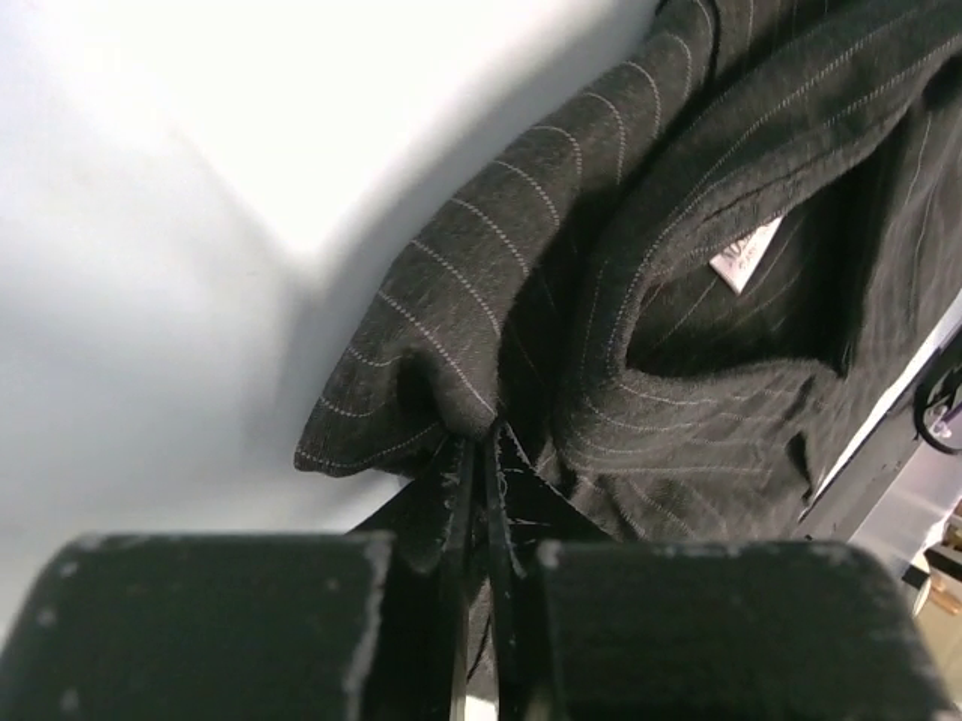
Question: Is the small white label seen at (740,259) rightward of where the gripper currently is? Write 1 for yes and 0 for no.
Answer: 1

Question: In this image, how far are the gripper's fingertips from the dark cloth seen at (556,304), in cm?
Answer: 4.0 centimetres

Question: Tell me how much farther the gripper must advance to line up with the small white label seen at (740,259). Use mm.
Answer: 42 millimetres

